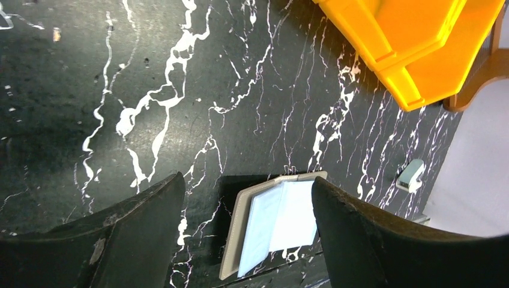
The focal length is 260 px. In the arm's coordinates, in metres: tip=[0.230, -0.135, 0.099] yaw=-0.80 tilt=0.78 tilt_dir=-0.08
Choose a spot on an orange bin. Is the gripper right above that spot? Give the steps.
Orange bin: pixel (416, 38)
Where the gripper would land: (183, 135)
Offset right in the image ≈ 0.231 m
Offset up in the image ≈ 0.076 m
Image right, in the arm's axes = (cos(yaw), sin(yaw)) = (cos(-0.80), sin(-0.80)) = (0.697, -0.717)
Image up, in the arm's axes = (-sin(yaw), cos(yaw)) = (0.717, 0.697)
Move = offset right * image right + offset up * image up = 0.231 * (0.697, -0.717) + 0.076 * (0.717, 0.697) = (0.215, -0.113) m
Goal = tip + move = (0.230, -0.135) + (0.215, -0.113) = (0.445, -0.248) m
Distance to move = sqrt(0.215^2 + (-0.113)^2) = 0.243 m
Lined up (within 0.02 m)? 0.243 >= 0.02, so no
